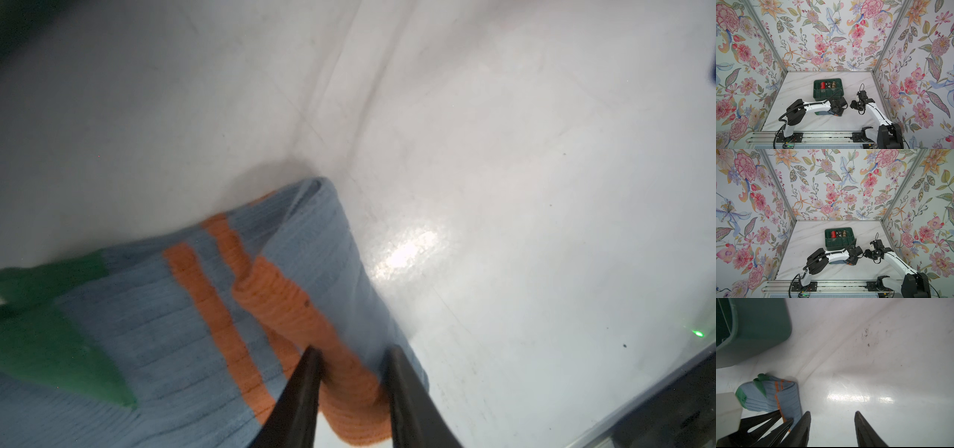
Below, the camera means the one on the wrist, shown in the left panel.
1. how much to move the arm left or right and up or down so it lines up with the socks located at x=186, y=329
63mm to the left, 9mm up
2. How far should I advance the hand so its fingertips are level with the socks located at x=186, y=329?
7mm
